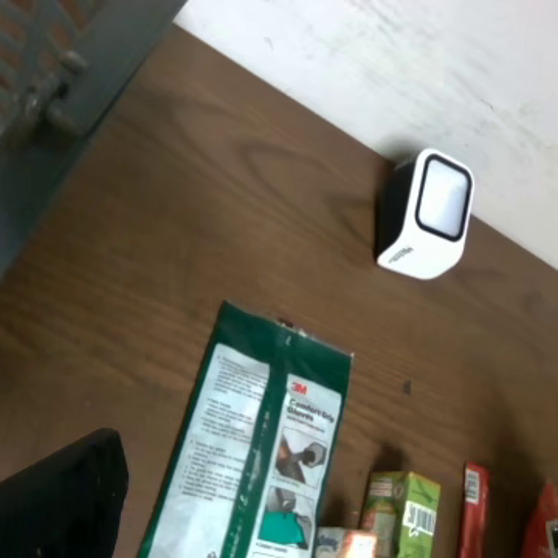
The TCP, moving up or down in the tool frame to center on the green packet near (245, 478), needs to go 9.3 inches down.
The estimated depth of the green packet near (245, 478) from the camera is 15.3 inches.
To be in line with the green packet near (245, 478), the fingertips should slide 3.1 inches to the left.
